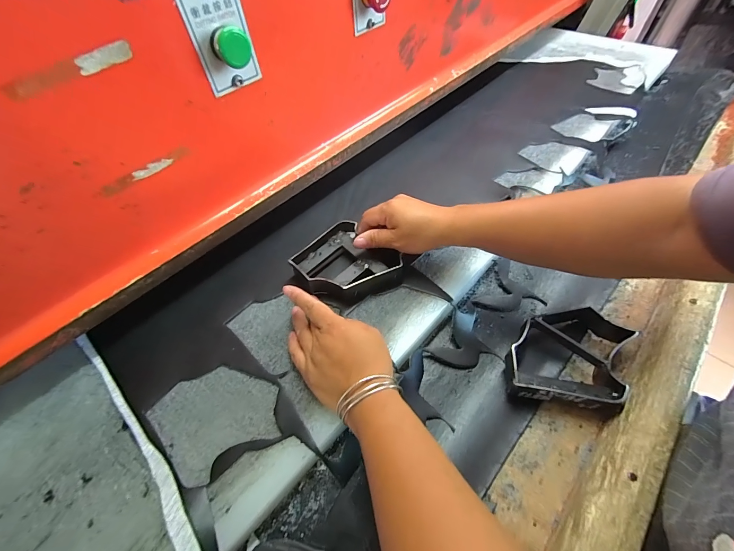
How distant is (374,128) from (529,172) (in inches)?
10.70

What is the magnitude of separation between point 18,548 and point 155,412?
0.434 feet

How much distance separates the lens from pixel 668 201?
0.933 ft

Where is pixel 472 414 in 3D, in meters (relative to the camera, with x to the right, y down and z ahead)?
(0.115, 0.153, 0.350)

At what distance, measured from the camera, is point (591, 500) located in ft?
0.872

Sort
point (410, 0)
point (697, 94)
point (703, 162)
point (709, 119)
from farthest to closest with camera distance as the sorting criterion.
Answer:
point (697, 94) > point (709, 119) > point (703, 162) > point (410, 0)

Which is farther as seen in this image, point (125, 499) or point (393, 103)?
point (393, 103)

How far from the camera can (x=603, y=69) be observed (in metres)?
0.749

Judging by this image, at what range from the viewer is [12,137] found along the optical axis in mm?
245

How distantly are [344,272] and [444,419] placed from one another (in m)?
0.207

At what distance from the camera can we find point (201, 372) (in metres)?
0.358

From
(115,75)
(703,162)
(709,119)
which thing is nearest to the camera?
(115,75)

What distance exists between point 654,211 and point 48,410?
24.91 inches

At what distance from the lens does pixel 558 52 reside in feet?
2.702

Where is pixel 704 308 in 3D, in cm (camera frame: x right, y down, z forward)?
(37.2, 3.7, 35.4)

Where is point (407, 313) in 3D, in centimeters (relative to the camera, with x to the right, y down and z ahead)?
(5.0, 4.7, 39.5)

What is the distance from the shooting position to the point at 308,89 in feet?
1.402

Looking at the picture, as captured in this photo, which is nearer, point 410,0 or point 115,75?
point 115,75

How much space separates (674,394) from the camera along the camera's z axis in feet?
1.005

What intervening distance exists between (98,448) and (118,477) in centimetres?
4.0

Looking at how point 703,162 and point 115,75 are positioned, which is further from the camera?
point 703,162

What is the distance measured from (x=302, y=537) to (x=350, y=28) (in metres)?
0.584

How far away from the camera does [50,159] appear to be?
26.8 cm
